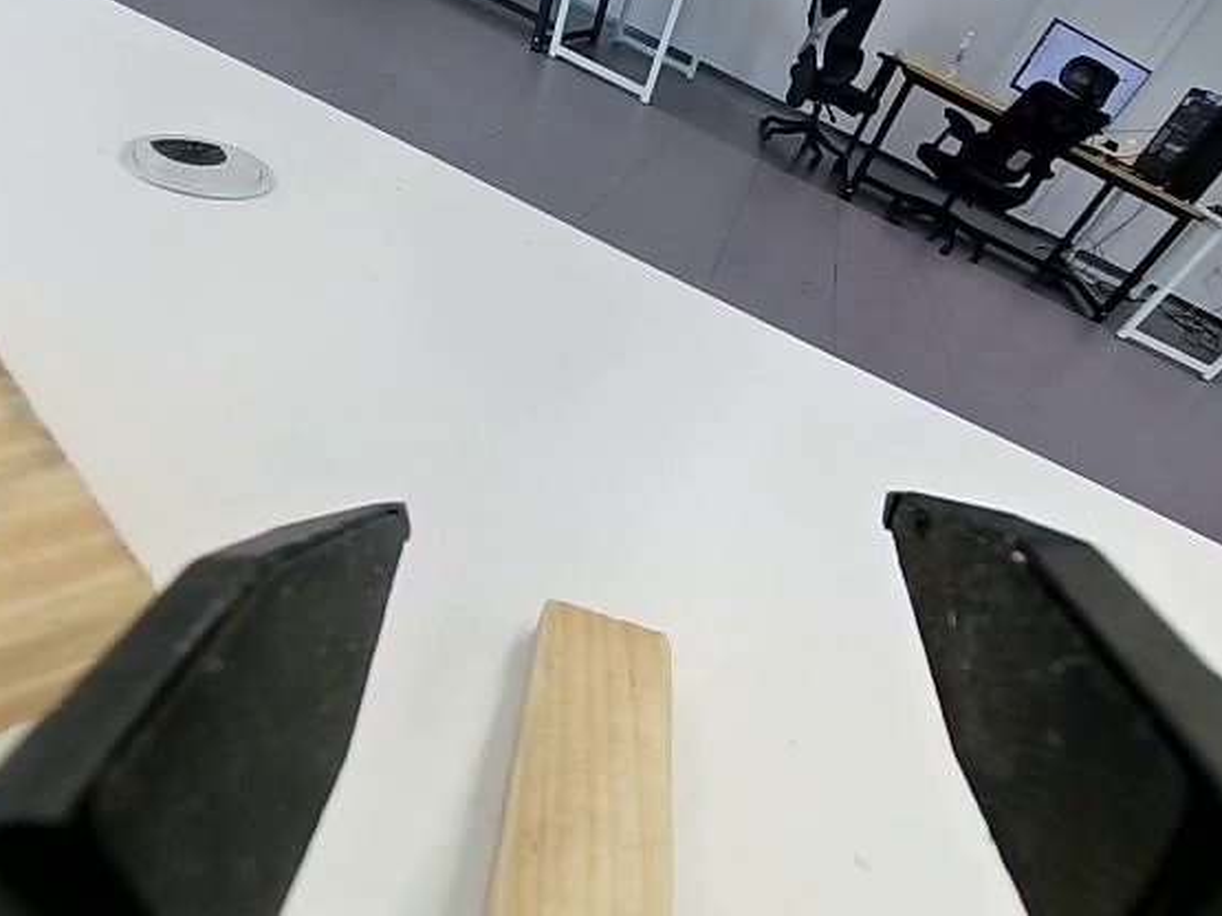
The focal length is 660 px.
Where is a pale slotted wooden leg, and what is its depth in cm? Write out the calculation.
Location: (586, 826)
Opposite edges: (516, 758), (670, 758)
Apparent size = 670 - 516 = 154 px
Physical size: about 3.3 cm
Distance = focal length * physical size / apparent size = 660 * 3.3 / 154 = 14.1 cm
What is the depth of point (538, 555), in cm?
19.9
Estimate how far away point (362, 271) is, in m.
0.27
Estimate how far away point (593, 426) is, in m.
0.25
